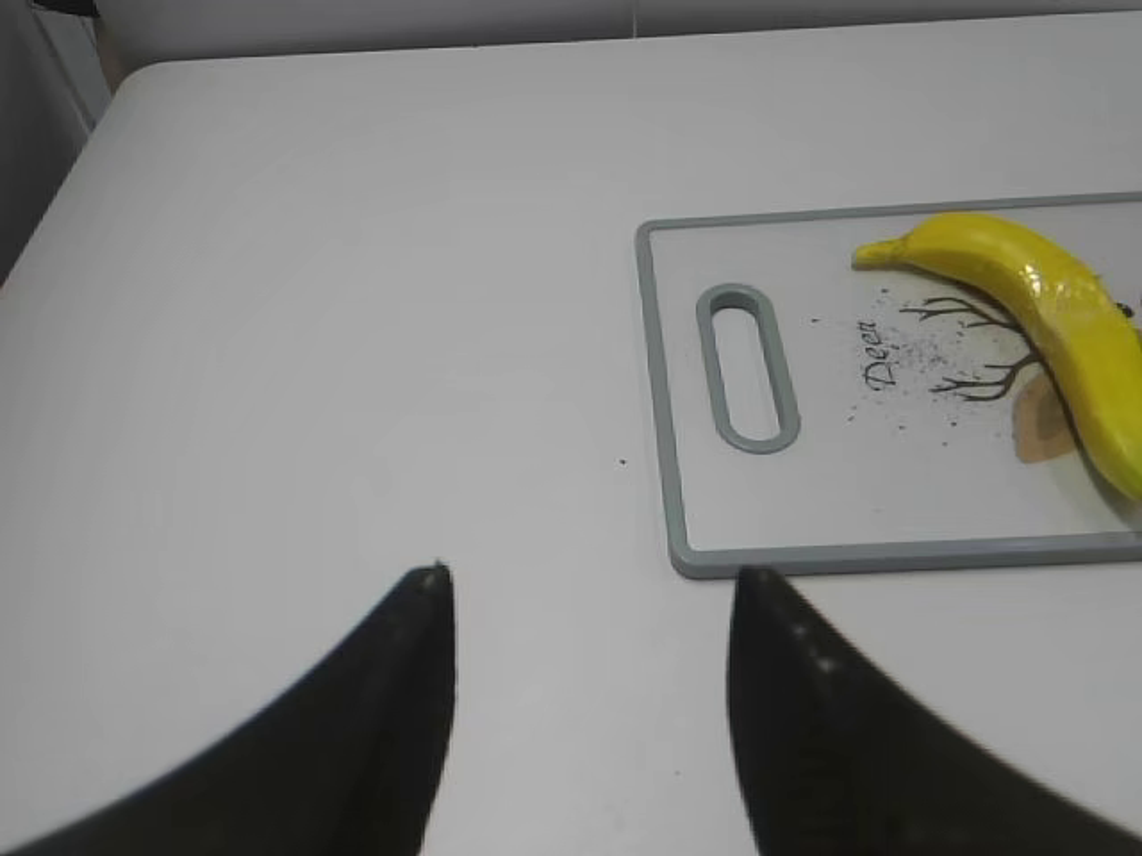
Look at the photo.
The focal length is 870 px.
<question>How wide does the hand have to open to take the handle @ 732,295, in cm?</question>
<answer>4.1</answer>
<question>Depth-wise, which is further back, the banana @ 1089,346 or the handle @ 732,295?</question>
<answer>handle</answer>
